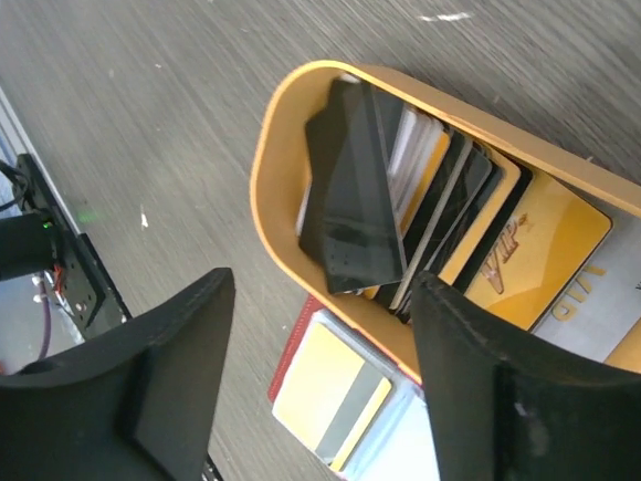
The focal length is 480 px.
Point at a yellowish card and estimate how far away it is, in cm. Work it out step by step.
Location: (554, 231)
Opposite edges: (500, 232), (573, 274)
Apparent span = √((573 − 500)² + (274 − 232)²) = 84 px
Actual span ≈ 3.0 cm
Depth = focal length × actual span ÷ apparent span = 480 × 3.0 ÷ 84 = 17.1 cm
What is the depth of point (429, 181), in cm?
18.9
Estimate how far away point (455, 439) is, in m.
0.10
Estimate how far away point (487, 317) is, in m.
0.10
